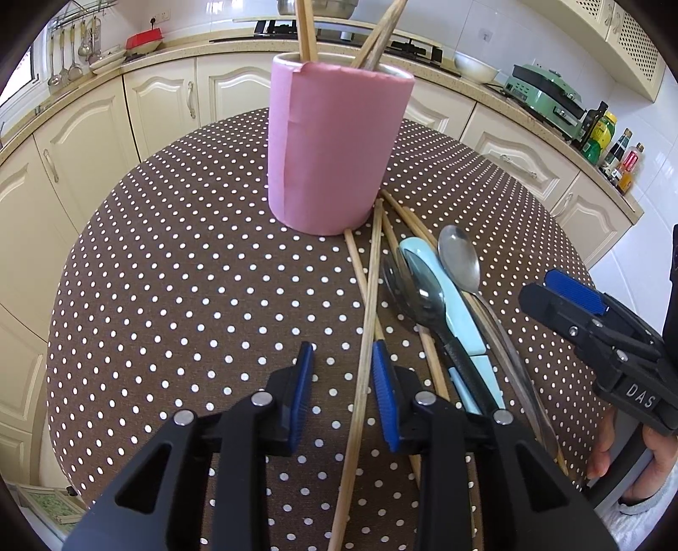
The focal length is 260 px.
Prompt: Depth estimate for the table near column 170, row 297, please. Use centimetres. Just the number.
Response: 13.0

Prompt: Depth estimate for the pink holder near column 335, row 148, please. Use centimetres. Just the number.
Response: 12.3

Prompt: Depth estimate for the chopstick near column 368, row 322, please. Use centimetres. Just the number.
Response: 14.2

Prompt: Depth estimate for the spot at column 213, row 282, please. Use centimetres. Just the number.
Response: 14.2

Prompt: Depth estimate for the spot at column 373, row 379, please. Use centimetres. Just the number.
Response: 12.1

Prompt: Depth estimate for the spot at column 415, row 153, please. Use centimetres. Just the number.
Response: 27.9

